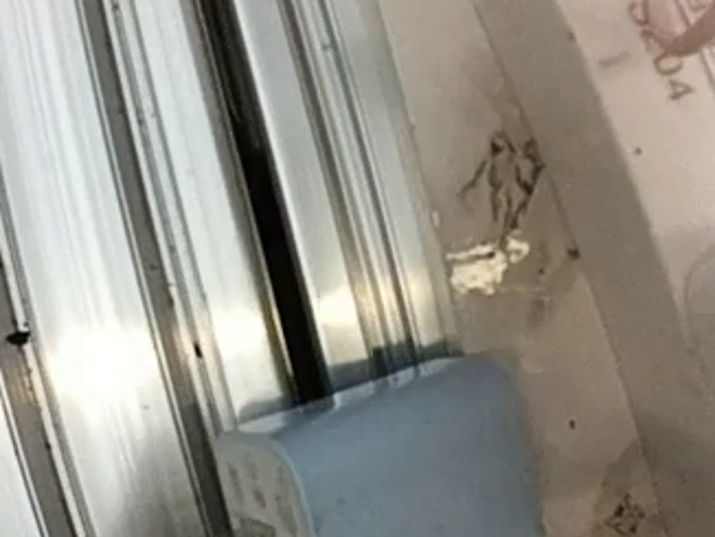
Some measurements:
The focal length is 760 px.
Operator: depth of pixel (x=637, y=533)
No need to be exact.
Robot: 0.13 m.
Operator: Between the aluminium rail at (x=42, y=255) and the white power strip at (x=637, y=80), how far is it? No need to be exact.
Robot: 0.10 m.
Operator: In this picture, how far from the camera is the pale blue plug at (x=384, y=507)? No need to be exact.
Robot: 0.10 m.
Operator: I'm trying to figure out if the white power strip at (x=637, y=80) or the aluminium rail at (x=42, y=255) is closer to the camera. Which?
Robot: The white power strip.
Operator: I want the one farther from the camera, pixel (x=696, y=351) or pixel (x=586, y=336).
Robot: Pixel (x=586, y=336).
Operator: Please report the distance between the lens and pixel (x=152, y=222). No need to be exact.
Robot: 0.12 m.
